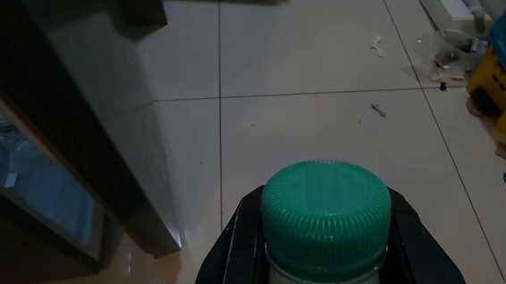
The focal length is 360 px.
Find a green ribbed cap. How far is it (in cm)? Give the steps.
Pixel: (326, 209)
Opposite edges: (262, 221), (389, 221)
Apparent size = 389 - 262 = 127 px
True size ≈ 2.5 cm
Distance from the camera = focal length · true size / apparent size = 360 · 2.5 / 127 = 7.1 cm
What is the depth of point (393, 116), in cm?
87.2
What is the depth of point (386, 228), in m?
0.070
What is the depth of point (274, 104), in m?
0.867
